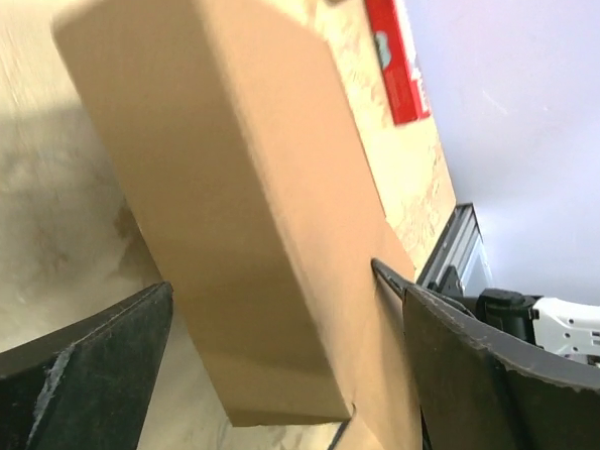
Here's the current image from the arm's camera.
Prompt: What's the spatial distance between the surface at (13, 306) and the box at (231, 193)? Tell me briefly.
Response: Around 5.8 inches, point to point.

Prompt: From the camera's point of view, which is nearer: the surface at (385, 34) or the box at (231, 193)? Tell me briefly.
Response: The box at (231, 193).

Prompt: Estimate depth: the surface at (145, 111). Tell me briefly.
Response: Somewhere near 5.6 inches.

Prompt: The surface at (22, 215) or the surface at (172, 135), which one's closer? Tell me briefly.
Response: The surface at (172, 135) is closer.

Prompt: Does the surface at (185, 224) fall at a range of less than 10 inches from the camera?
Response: yes

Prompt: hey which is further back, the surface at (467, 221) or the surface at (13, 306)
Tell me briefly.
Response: The surface at (467, 221) lies farther out.

